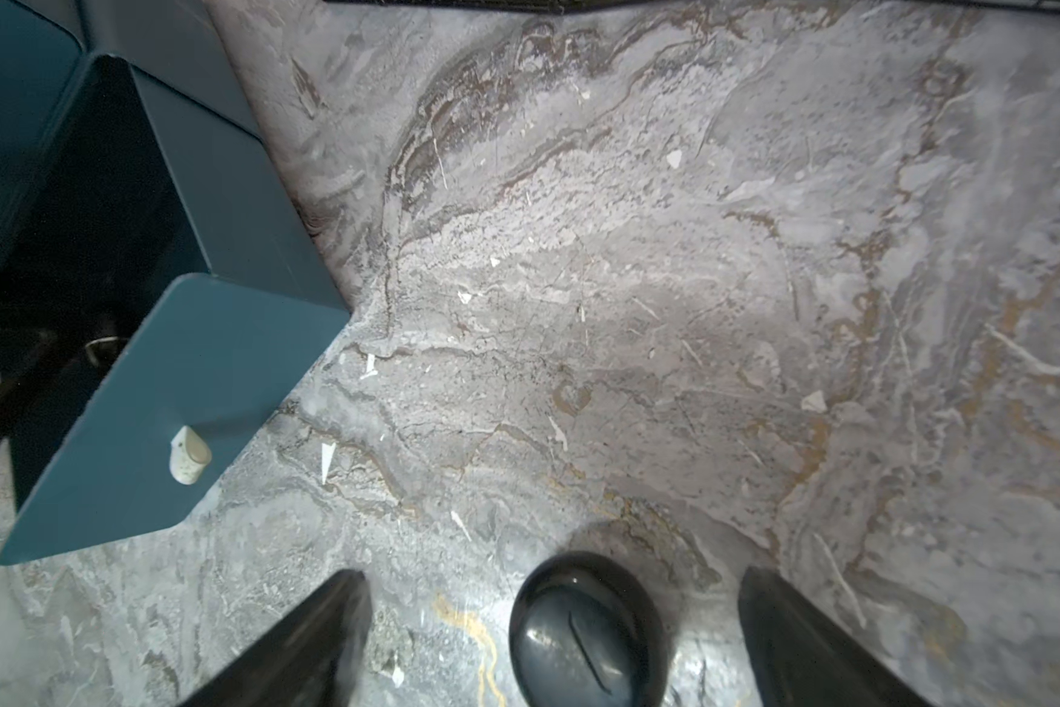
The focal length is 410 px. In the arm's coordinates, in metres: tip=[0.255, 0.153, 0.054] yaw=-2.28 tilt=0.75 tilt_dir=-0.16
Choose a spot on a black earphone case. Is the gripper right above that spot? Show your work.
Black earphone case: at (589, 638)
Going straight down, the gripper lands at: (620, 542)
Offset right in the picture ≈ -0.003 m
Offset up in the picture ≈ -0.021 m
Picture right, in the arm's axes = (cos(yaw), sin(yaw)) = (cos(-2.28), sin(-2.28)) = (-0.651, -0.759)
Picture up, in the arm's axes = (-sin(yaw), cos(yaw)) = (0.759, -0.651)
Move = offset right × picture right + offset up × picture up = -0.003 × (-0.651, -0.759) + (-0.021) × (0.759, -0.651) = (-0.014, 0.016) m
Target = tip + move = (0.255, 0.153) + (-0.014, 0.016) = (0.241, 0.169) m
Length of the move = √((-0.014)² + 0.016²) = 0.021 m
Lined up (within 0.02 m)? 0.021 ≥ 0.02, so no
